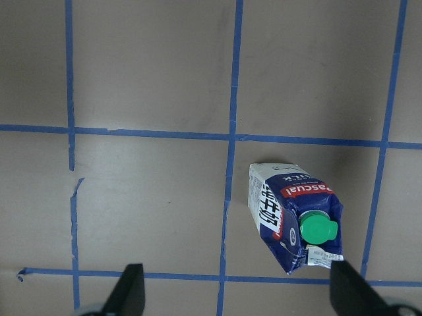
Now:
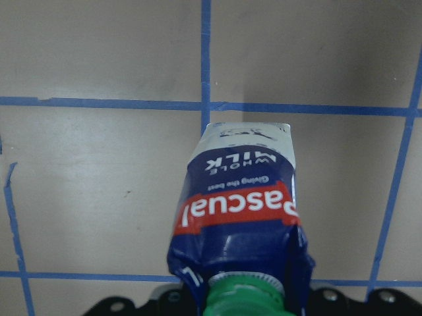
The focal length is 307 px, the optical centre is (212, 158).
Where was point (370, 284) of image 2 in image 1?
hidden
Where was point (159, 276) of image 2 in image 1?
[188, 275]
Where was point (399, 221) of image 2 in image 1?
[380, 229]
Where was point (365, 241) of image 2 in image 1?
[354, 246]
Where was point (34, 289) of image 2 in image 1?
[83, 285]
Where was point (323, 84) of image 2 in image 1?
[318, 123]
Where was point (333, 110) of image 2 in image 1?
[326, 142]
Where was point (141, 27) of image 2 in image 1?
[188, 80]
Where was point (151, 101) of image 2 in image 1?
[191, 133]
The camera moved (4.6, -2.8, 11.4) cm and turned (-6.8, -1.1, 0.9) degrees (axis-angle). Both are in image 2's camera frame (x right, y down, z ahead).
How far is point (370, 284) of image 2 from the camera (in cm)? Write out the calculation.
Same point in image 1: hidden, so can't triangulate
Depth ≈ 42.8 cm
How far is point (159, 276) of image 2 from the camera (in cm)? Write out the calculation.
Same point in image 1: (188, 275)
Lens distortion: small
Without the rotation = (188, 275) rotated by (6.8, 1.1, -0.9) degrees = (196, 235)
Shift in y = 235 - 276 = -41 px
Pixels from centre = 235 - 158 = 77 px
Depth = (focal length × move down - pixels from centre × move ahead) / shift = (307 × (-2.8) - 77 × 11.4) / (-41) = (-859.6 - 877.8) / (-41) = -1737.4 / (-41) = 42.4 cm
